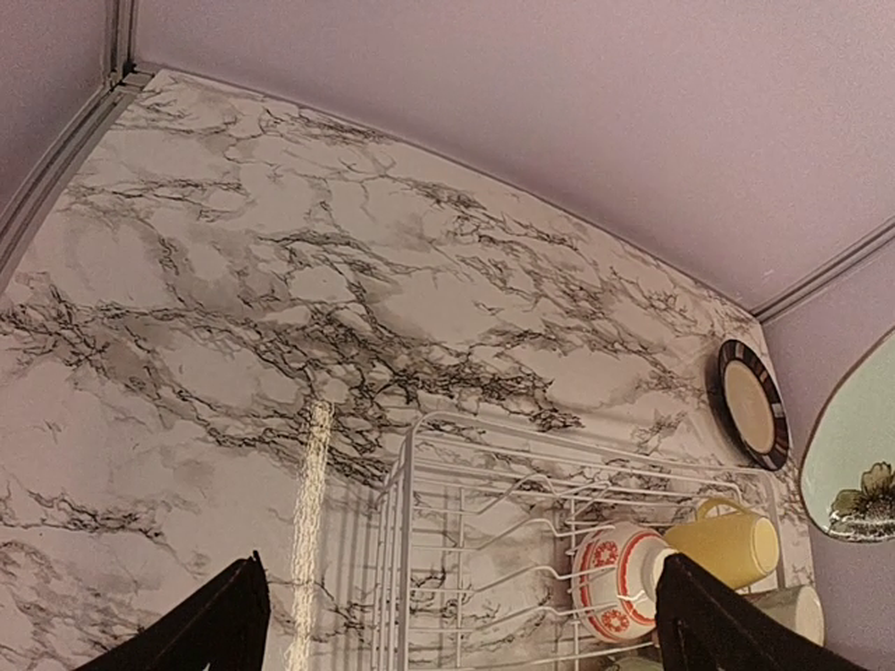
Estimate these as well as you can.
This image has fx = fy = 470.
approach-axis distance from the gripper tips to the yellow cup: 172 millimetres
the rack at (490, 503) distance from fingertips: 272 millimetres
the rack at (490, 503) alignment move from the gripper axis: Right by 25 millimetres / down by 173 millimetres
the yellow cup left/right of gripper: Right
